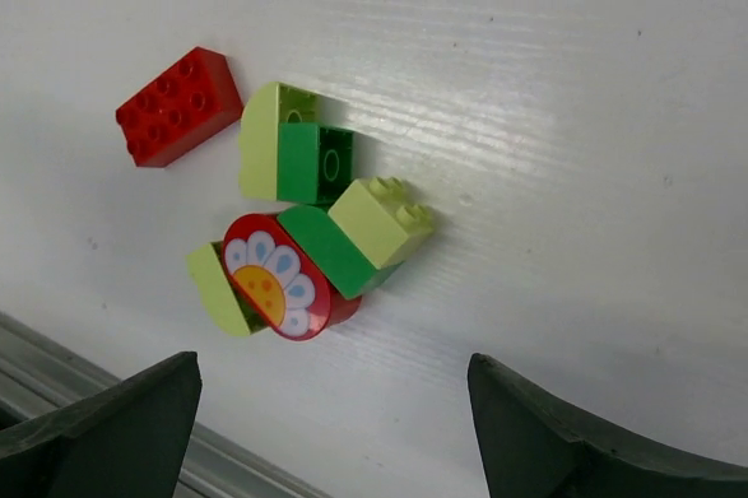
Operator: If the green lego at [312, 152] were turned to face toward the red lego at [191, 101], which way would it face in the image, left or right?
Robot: Left
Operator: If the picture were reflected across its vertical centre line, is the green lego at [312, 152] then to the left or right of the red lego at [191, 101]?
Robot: Left
